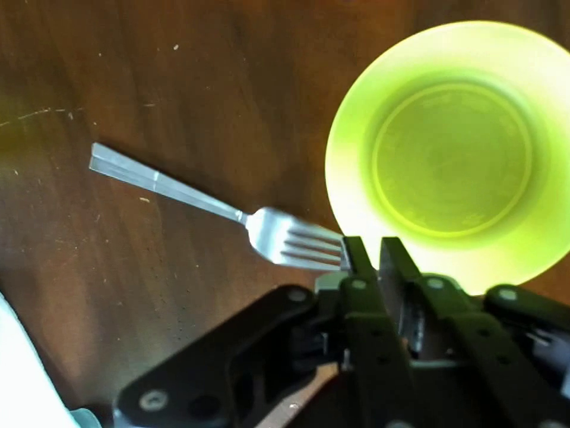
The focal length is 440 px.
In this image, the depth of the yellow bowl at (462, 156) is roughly 23 cm.
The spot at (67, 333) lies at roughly 33 cm from the camera.
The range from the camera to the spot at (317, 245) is 26 cm.
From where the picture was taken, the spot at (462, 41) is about 20 cm away.
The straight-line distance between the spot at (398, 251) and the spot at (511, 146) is 12 cm.
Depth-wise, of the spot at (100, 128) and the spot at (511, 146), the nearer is the spot at (511, 146).
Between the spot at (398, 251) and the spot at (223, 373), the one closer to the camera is the spot at (223, 373).
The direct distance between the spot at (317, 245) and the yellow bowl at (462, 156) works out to 10 cm.
